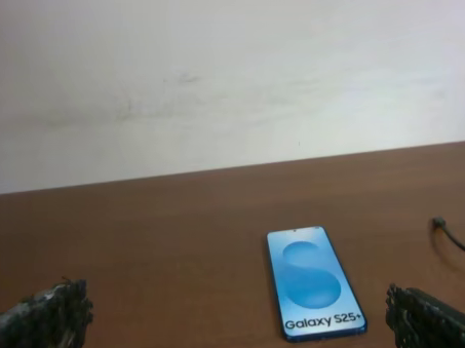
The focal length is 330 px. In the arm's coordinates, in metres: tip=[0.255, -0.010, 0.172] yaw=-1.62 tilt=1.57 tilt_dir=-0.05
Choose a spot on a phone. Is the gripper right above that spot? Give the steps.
Phone: at (321, 313)
Where the gripper would land: below the picture
Gap right in the picture: about 0.052 m
Gap up in the picture: about 0.152 m
Picture right, in the arm's axes = (cos(yaw), sin(yaw)) = (cos(-1.62), sin(-1.62)) = (-0.049, -0.999)
Picture up, in the arm's axes = (-sin(yaw), cos(yaw)) = (0.999, -0.049)
Move = gap right * picture right + gap up * picture up = 0.052 * (-0.049, -0.999) + 0.152 * (0.999, -0.049) = (0.149, -0.059) m
New position = tip + move = (0.255, -0.010) + (0.149, -0.059) = (0.404, -0.069) m
Distance to move = sqrt(0.149^2 + (-0.059)^2) = 0.160 m
Lined up (within 0.02 m)? 0.160 >= 0.02, so no
